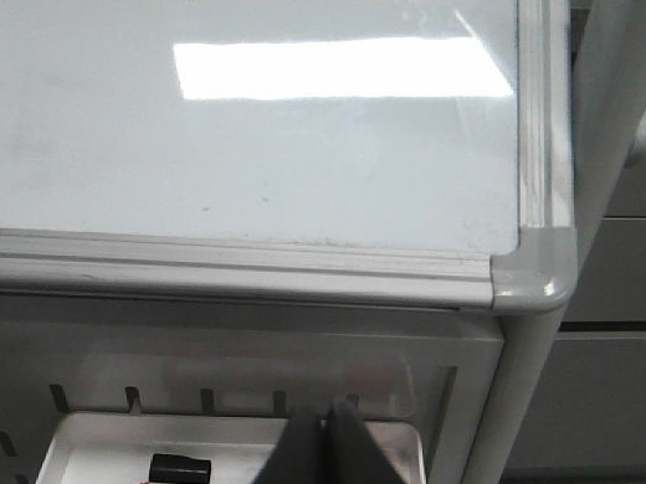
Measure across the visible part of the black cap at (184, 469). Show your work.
Real span ≈ 3.2 cm
Opposite edges: (151, 468), (210, 470)
Span in the image = √((210 - 151)² + (470 - 468)²) = 59 px
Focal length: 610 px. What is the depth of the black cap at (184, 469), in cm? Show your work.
Distance from the camera = focal length · real span / span in the image = 610 · 3.2 / 59 = 33.1 cm
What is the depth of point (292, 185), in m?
0.229
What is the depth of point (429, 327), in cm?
27.9
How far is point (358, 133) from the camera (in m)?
0.234
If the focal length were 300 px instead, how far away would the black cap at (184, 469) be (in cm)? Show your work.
Distance from the camera = focal length · real span / span in the image = 300 · 3.2 / 59 = 16.3 cm
